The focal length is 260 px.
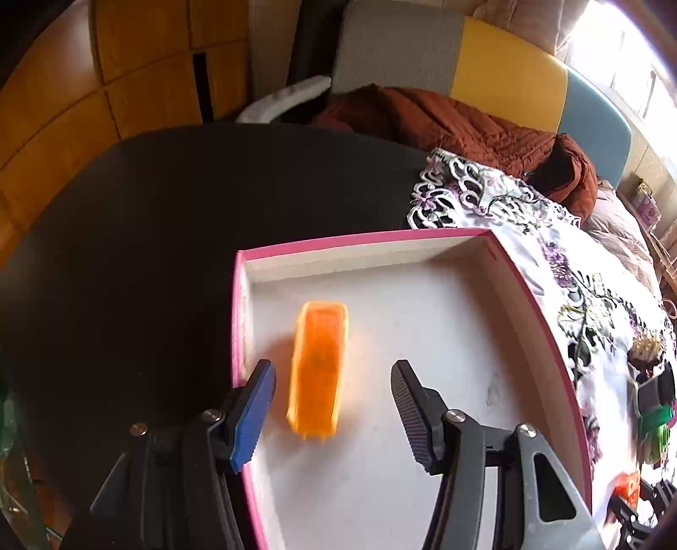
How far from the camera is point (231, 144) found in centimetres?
29.9

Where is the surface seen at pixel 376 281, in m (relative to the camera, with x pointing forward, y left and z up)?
(0.176, -0.030, 0.010)

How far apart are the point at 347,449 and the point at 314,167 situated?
0.861 ft

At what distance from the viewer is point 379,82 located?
595mm

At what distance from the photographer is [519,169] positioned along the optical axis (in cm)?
39.8

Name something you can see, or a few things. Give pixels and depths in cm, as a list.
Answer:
- pink-rimmed box (364, 239): 16.2 cm
- brown jacket (466, 123): 46.9 cm
- dark table (148, 233): 20.3 cm

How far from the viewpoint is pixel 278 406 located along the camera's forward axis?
0.425 feet

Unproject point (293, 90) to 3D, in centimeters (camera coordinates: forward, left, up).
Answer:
(51.0, 10.1, 52.7)

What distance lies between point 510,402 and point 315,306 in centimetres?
14.1

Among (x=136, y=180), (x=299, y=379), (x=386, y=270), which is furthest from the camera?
(x=136, y=180)

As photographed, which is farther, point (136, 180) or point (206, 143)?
point (206, 143)

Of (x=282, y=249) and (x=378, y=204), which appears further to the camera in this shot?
(x=378, y=204)

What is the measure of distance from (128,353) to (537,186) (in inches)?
28.24

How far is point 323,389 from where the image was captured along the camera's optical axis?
4.67 inches

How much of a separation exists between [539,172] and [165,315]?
706 mm

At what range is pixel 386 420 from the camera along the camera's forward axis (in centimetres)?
12.7

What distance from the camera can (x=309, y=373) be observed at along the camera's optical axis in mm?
122

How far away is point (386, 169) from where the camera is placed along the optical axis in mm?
265
